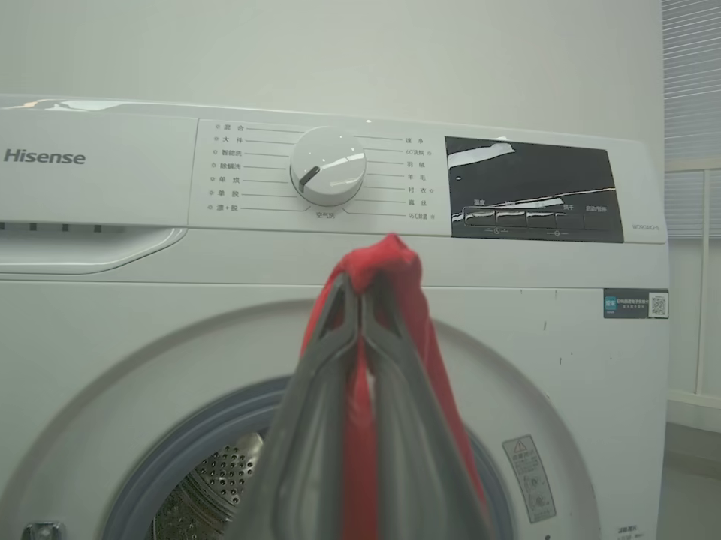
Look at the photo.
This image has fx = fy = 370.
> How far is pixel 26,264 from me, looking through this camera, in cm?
About 24.9 centimetres
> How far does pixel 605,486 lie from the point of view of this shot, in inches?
About 12.1 inches
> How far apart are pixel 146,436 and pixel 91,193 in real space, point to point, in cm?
About 18.1 centimetres
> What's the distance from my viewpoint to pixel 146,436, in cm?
About 27.8 centimetres
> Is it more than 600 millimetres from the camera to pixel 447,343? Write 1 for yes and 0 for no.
0
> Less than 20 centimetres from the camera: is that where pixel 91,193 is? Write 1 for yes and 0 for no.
0
